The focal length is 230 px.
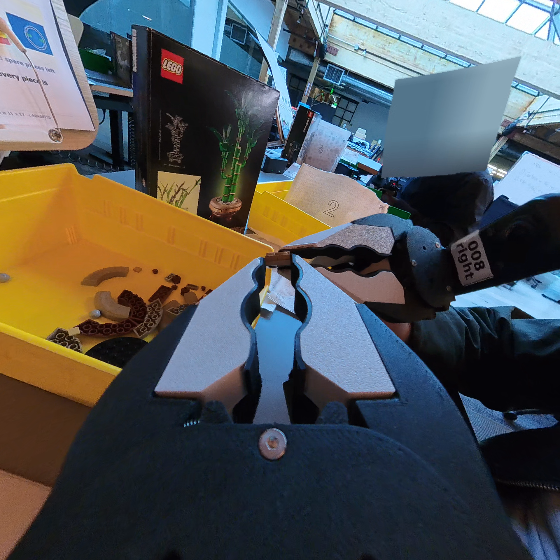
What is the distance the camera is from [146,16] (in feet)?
12.560

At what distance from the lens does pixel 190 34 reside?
4698 mm

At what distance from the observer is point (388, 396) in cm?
6.3

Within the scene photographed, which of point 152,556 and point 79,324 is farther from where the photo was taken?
point 79,324

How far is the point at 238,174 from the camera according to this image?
41.2 cm

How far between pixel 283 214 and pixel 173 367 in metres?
0.450

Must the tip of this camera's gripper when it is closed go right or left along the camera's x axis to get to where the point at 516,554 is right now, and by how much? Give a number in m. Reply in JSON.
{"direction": "right", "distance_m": 0.040}

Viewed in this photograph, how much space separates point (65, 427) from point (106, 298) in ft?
0.429

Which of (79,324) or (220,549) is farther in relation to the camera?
(79,324)

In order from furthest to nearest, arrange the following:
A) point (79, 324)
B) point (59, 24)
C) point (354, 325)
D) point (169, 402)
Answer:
point (59, 24), point (79, 324), point (354, 325), point (169, 402)

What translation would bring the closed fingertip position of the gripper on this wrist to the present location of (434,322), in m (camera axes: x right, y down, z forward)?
(0.212, 0.073, 0.169)

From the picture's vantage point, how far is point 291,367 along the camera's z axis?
298 mm

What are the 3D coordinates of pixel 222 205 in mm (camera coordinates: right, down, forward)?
(-104, -136, 429)

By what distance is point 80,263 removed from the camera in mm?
307

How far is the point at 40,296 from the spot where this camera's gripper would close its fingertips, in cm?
27.9

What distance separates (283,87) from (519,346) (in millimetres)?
1453

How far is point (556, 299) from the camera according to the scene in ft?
12.072

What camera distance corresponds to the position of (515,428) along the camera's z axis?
1292mm

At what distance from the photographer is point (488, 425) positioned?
432 millimetres

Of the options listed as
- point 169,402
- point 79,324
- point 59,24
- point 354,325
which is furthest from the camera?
point 59,24

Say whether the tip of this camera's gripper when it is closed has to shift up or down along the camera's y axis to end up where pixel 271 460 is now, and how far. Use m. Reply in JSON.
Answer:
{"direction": "down", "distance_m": 0.052}

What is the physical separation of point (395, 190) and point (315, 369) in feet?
3.491

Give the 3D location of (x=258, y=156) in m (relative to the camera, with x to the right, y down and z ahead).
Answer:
(-0.038, -0.219, 0.416)

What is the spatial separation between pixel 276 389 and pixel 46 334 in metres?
0.237

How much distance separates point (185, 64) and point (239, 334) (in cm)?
35.2

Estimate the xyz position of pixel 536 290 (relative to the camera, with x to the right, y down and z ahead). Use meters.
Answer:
(4.241, 0.181, 3.880)

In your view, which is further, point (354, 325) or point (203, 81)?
point (203, 81)
